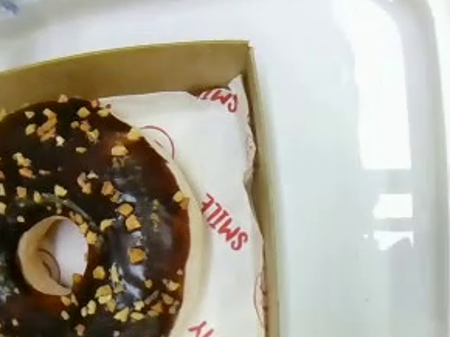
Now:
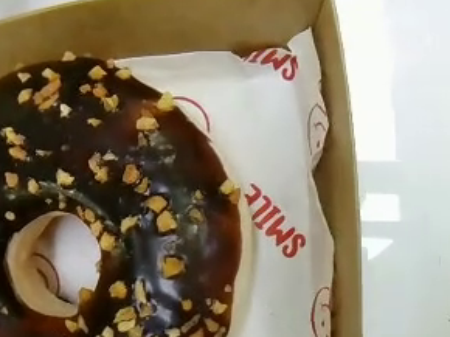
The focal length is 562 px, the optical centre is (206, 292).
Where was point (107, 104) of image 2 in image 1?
[91, 137]
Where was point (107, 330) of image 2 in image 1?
[91, 302]
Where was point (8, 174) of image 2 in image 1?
[19, 188]
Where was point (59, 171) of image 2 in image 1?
[56, 186]
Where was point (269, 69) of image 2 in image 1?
[218, 103]
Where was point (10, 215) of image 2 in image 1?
[20, 218]
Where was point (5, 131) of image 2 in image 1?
[16, 155]
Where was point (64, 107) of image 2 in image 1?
[59, 139]
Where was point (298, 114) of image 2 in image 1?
[240, 138]
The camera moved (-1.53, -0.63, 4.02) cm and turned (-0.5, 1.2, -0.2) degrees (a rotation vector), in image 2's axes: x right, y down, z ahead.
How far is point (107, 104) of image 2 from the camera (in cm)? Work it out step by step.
In image 1: (91, 137)
Lens distortion: too large to triangulate
Depth by eye ≈ 11.1 cm
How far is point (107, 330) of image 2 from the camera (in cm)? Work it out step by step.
In image 1: (91, 302)
Lens distortion: small
Without the rotation = (91, 302) rotated by (0.5, -1.2, 0.2) degrees = (79, 297)
Parallax in y = 297 - 330 = -33 px
Pixels from centre = 297 - 292 = 5 px
Depth = (focal length × move down - pixels from centre × move ahead) / parallax = (562 × (-0.63) - 5 × 4.02) / (-33) = (-354.06 - 20.1) / (-33) = -374.16 / (-33) = 11.3 cm
